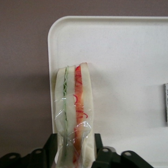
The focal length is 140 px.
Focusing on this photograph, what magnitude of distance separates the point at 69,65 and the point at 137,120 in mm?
149

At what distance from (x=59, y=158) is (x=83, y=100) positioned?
0.233ft

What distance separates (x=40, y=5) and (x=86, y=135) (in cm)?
19.9

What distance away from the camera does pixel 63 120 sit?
6.40 inches

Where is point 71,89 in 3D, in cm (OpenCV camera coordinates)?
(-1.6, 0.7, 17.5)

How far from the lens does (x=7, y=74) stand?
233 mm

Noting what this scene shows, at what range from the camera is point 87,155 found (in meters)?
0.15

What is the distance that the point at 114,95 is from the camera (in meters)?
0.22

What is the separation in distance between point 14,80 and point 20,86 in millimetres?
14

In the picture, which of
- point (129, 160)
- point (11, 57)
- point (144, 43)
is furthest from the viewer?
point (11, 57)

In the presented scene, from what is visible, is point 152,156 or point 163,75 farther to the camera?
point 152,156

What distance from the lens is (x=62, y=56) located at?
220 millimetres

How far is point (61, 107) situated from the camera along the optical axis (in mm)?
168

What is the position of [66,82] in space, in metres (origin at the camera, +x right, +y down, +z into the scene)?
(-0.023, -0.002, 0.182)

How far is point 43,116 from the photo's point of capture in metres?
0.24

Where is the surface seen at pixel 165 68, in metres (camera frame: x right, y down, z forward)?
(0.131, -0.026, 0.209)

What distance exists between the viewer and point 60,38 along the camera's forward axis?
216 mm

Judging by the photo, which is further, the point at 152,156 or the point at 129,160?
the point at 152,156

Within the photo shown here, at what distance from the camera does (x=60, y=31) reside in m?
0.21

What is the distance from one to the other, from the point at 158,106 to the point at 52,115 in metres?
0.18

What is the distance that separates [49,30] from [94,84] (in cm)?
10.9

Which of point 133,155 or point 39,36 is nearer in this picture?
point 133,155

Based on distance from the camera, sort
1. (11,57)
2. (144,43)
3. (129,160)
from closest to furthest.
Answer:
(129,160) → (144,43) → (11,57)
